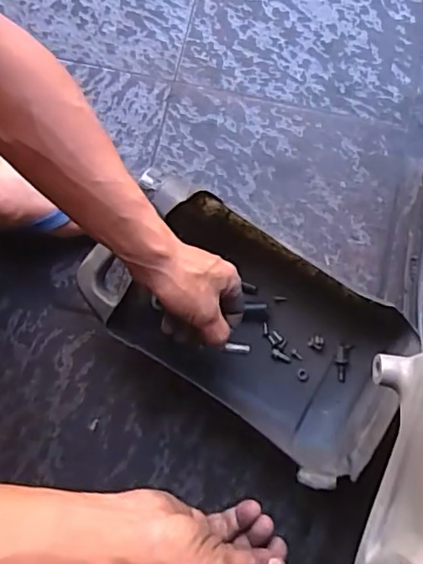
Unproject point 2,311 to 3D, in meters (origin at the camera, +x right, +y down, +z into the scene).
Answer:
(-0.243, 0.023, 0.656)

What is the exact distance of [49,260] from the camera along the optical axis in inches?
25.35

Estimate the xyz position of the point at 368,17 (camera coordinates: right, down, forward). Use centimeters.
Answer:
(20.1, -33.9, 60.8)

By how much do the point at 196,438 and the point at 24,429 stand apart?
0.638 ft

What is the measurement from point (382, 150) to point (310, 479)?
0.358m

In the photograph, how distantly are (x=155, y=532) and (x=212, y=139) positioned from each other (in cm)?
40.3

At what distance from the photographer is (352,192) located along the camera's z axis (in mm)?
620

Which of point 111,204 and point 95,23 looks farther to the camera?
point 95,23

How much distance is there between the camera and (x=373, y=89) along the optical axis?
2.013ft

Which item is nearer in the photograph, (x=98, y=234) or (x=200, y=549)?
(x=200, y=549)

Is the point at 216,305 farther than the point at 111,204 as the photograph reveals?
Yes

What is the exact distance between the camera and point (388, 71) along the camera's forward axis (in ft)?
2.001

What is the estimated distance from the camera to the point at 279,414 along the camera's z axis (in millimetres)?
617

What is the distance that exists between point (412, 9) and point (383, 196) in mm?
246

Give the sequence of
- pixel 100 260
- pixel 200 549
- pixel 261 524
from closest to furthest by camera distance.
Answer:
pixel 200 549 → pixel 261 524 → pixel 100 260

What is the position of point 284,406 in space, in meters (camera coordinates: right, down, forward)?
(0.080, 0.122, 0.619)

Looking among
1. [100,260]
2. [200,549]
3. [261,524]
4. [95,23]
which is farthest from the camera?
[95,23]

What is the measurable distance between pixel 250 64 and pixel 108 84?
0.183 metres

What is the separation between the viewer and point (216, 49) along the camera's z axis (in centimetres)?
62.5

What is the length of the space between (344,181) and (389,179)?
5.4 centimetres

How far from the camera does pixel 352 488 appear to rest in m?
0.620

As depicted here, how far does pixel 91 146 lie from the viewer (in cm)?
42.6

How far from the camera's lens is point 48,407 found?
65.6cm
